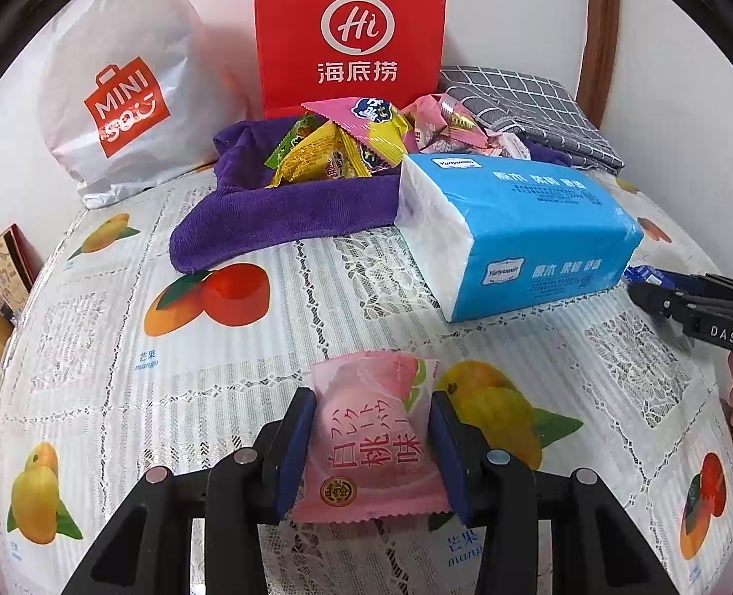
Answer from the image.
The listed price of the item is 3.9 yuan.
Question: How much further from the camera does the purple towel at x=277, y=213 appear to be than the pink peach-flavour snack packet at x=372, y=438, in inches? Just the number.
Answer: 3.6

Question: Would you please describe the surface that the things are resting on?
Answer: They are resting on a table covered with a pale, lacy cloth printed with fruit.

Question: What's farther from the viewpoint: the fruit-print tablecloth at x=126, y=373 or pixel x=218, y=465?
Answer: fruit-print tablecloth at x=126, y=373

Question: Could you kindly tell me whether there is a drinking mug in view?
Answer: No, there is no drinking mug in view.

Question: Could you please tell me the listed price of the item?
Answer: 3.9 yuan

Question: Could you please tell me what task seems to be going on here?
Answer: Handling a small wrapped snack

